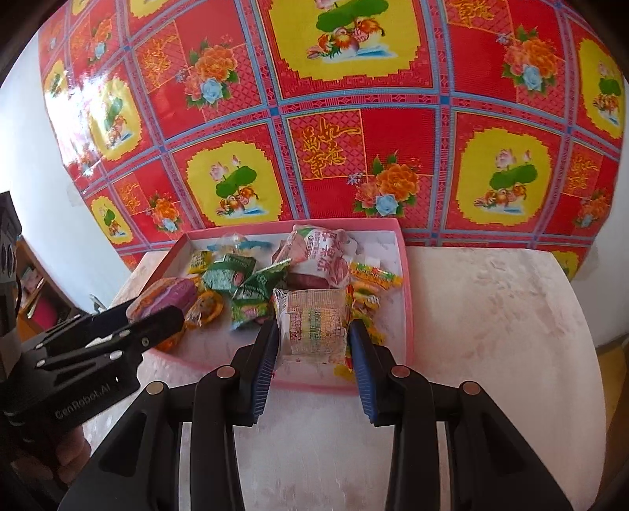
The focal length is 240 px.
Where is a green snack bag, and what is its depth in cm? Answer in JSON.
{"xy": [223, 275], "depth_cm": 22.8}
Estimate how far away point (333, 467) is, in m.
0.117
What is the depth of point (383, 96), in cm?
15.8
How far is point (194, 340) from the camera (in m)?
0.210
